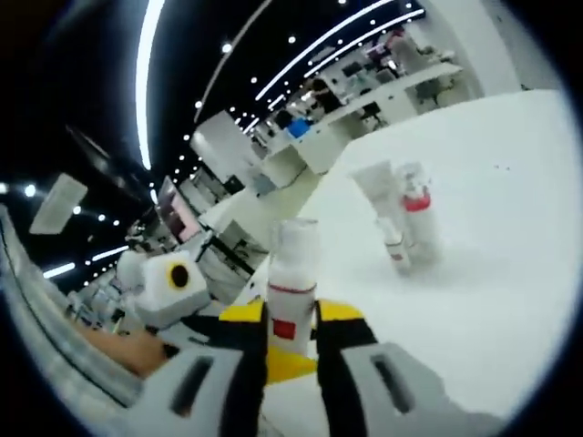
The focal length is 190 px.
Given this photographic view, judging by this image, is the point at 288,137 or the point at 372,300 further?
the point at 288,137

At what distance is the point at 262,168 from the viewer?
3.820 meters

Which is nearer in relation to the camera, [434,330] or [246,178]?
[434,330]

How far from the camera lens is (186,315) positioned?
14.1 cm

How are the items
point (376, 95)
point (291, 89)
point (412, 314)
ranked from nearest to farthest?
point (412, 314)
point (376, 95)
point (291, 89)

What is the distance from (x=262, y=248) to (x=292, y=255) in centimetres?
216.0

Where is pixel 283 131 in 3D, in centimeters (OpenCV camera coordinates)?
(-14.0, -150.3, 312.0)

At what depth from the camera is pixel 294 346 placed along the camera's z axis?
105mm

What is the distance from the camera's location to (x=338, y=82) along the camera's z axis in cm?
447.3

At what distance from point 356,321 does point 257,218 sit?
2.110 meters

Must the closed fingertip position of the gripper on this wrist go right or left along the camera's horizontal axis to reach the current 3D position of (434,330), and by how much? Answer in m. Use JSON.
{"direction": "right", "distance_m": 0.182}

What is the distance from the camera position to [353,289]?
32.4 cm

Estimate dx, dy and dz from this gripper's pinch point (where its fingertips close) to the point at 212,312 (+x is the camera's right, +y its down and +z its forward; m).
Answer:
(-0.089, 0.040, 0.032)

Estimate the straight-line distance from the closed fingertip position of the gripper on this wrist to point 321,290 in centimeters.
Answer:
26.8

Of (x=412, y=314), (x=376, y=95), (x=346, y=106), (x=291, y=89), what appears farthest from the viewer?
(x=291, y=89)

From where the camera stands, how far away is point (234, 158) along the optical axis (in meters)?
4.406

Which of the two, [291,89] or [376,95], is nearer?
[376,95]

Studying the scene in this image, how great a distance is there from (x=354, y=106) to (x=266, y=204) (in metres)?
2.499

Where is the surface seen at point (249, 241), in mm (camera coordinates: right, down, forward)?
(-505, 295, 2215)

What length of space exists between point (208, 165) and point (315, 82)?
343.7 centimetres

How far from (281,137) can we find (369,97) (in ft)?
5.622

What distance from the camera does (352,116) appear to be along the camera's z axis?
105.84 inches

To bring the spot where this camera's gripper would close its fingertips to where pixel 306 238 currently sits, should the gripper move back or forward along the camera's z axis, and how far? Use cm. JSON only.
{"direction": "back", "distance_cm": 2.5}

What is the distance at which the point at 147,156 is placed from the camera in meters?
2.875

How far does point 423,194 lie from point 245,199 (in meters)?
1.994

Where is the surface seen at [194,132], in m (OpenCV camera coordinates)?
(-2.482, -2.158, 4.072)

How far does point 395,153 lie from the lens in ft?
1.912
